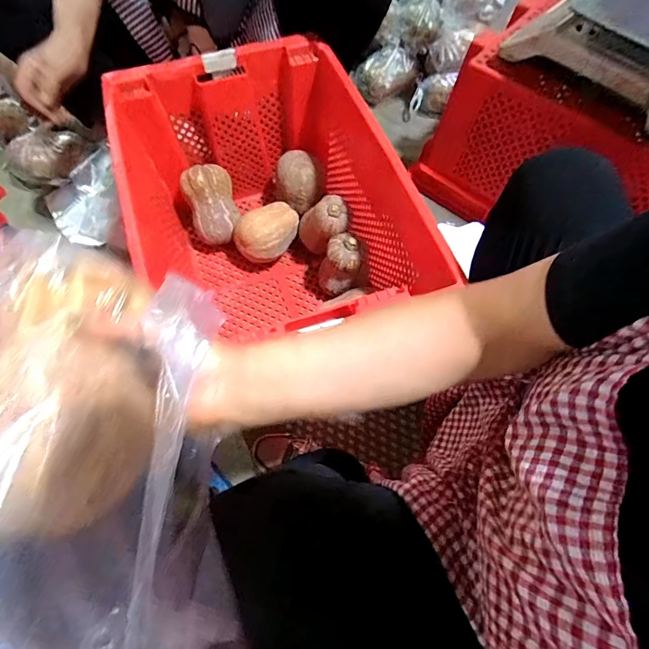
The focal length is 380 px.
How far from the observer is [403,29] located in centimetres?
104.2

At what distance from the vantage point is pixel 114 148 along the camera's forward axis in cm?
58.6

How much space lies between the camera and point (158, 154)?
81.1 cm

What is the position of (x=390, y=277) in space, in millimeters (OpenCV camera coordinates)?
(129, -92, 736)

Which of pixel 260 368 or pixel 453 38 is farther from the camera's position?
pixel 453 38

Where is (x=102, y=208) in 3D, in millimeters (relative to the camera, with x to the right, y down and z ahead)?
(-497, -260, 845)

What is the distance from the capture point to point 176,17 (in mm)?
785

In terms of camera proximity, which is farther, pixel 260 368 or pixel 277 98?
pixel 277 98

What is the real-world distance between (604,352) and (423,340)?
11.6 cm

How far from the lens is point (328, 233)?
2.547ft

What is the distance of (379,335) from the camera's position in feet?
0.994

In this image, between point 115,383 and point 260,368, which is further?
point 260,368

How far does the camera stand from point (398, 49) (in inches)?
41.18

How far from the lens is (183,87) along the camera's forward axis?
74.4 cm

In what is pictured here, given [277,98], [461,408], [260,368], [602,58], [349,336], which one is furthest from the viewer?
[277,98]

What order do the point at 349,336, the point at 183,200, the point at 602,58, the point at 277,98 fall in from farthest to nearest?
the point at 183,200 → the point at 277,98 → the point at 602,58 → the point at 349,336

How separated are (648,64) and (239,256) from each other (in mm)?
800

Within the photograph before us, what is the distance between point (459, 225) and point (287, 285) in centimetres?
45.5

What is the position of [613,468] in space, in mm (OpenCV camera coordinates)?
(169, 84, 221)

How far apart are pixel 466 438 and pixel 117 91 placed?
808 mm

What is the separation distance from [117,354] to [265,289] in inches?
25.21

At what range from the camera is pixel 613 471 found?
0.220 metres

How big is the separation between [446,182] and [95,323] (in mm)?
897
